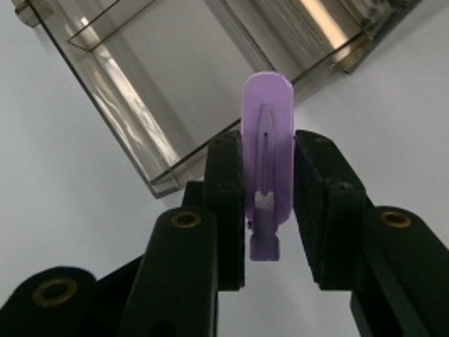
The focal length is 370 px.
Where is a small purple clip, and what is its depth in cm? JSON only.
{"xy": [269, 142], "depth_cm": 8.6}
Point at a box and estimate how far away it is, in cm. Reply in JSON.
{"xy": [161, 66], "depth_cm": 16.9}
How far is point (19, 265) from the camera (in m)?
0.175
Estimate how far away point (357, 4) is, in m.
0.159
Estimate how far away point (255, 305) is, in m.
0.163
